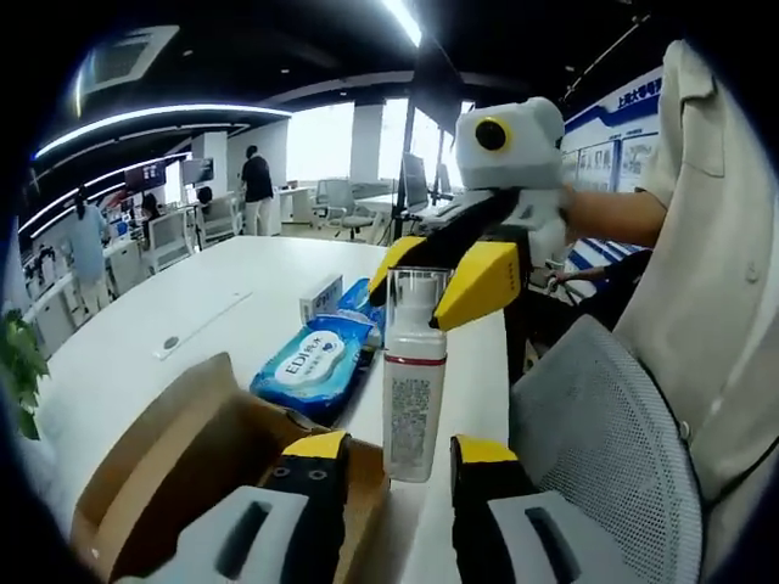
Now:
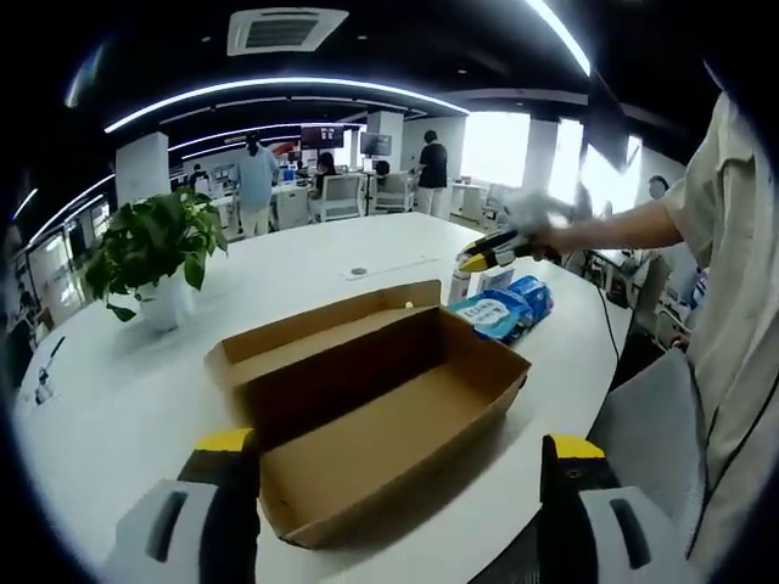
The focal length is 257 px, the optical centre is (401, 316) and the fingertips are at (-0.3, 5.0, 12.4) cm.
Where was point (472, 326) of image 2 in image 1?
[289, 410]
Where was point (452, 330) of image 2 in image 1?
[268, 421]
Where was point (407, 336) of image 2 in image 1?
[221, 446]
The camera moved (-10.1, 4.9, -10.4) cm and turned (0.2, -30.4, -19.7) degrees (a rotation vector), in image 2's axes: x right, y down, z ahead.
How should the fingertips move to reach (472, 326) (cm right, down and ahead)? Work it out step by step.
Same point in image 1: (289, 410)
Lens distortion: too large to triangulate
Depth by eye ≈ 31.6 cm
Right of the camera ≈ 9.0 cm
Down from the camera ≈ 1.2 cm
From the fingertips = (right, down, depth) − fingertips = (9.0, 1.2, 31.6) − (-0.3, 5.0, 12.4) = (9.3, -3.8, 19.2) cm
Between the fingers? no
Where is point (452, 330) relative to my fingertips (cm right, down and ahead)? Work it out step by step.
Same point in image 1: (268, 421)
Lens distortion: too large to triangulate
Depth by eye ≈ 34.4 cm
Right of the camera = (x − centre x) × depth ÷ focal length = (452 − 401) × 34.4 ÷ 257 = 6.8 cm
Down from the camera = (y − centre y) × depth ÷ focal length = (330 − 316) × 34.4 ÷ 257 = 1.9 cm
From the fingertips = (right, down, depth) − fingertips = (6.8, 1.9, 34.4) − (-0.3, 5.0, 12.4) = (7.1, -3.1, 22.0) cm
Between the fingers? no
